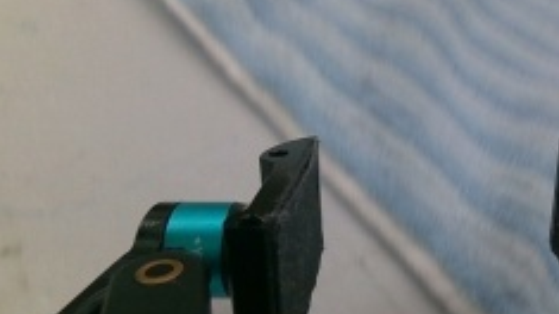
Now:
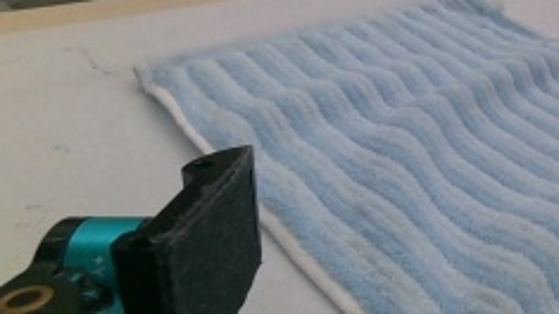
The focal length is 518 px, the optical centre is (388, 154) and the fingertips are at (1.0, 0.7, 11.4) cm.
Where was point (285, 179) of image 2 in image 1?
[280, 52]
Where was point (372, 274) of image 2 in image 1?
[379, 154]
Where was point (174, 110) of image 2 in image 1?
out of view
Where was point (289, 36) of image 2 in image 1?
out of view
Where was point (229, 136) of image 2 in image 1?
[217, 7]
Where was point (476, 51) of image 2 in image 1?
out of view
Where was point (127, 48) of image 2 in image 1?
out of view
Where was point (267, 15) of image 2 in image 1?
out of view
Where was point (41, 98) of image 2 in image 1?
out of view
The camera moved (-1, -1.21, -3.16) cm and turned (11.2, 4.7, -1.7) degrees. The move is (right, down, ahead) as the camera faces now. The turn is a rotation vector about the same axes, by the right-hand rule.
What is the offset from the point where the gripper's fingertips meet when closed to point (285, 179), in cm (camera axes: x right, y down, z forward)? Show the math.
In image 1: (280, 52)
Lens distortion: small
Without the rotation = (280, 52) rotated by (-11.2, -4.7, 1.7) degrees = (239, 150)
Disparity in x = 239 - 285 = -46 px
Pixels from centre = 239 - 388 = -149 px
Depth = (focal length * move right - pixels from centre * move ahead) / disparity = (518 * (-1) - (-149) * (-3.16)) / (-46) = (-518 - 470.84) / (-46) = -988.84 / (-46) = 21.5 cm
Right of the camera = (x - centre x) * depth / focal length = (285 - 388) * 21.5 / 518 = -4.3 cm
Down from the camera = (y - centre y) * depth / focal length = (179 - 154) * 21.5 / 518 = 1.0 cm
Offset = (right, down, depth) - fingertips = (-4.3, 1.0, 21.5) - (1.0, 0.7, 11.4) = (-5.3, 0.3, 10.1) cm
Between the fingers? no
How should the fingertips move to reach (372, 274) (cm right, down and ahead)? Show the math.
In image 1: (379, 154)
Lens distortion: small
Without the rotation = (379, 154) rotated by (-11.2, -4.7, 1.7) degrees = (334, 256)
Disparity in x = 334 - 372 = -38 px
Pixels from centre = 334 - 388 = -54 px
Depth = (focal length * move right - pixels from centre * move ahead) / disparity = (518 * (-1) - (-54) * (-3.16)) / (-38) = (-518 - 170.64) / (-38) = -688.64 / (-38) = 18.1 cm
Right of the camera = (x - centre x) * depth / focal length = (372 - 388) * 18.1 / 518 = -0.6 cm
Down from the camera = (y - centre y) * depth / focal length = (274 - 154) * 18.1 / 518 = 4.2 cm
Offset = (right, down, depth) - fingertips = (-0.6, 4.2, 18.1) - (1.0, 0.7, 11.4) = (-1.6, 3.5, 6.7) cm
Between the fingers? no
